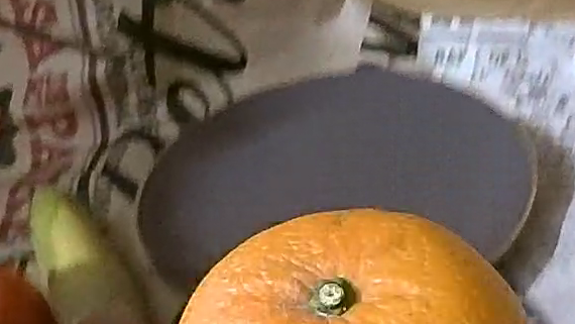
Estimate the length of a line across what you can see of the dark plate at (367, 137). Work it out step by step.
True size ~ 19.4 cm
Edge pixels: (141, 192), (532, 154)
Apparent size = sqrt((532 - 141)**2 + (192 - 154)**2) = 393 px
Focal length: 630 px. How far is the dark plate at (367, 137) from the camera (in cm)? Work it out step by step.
Depth = focal length * true size / apparent size = 630 * 19.4 / 393 = 31.1 cm
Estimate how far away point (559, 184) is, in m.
0.301
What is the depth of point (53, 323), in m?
0.245
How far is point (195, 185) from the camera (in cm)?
31.7
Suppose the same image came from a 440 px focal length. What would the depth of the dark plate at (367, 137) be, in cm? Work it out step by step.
Depth = focal length * true size / apparent size = 440 * 19.4 / 393 = 21.7 cm
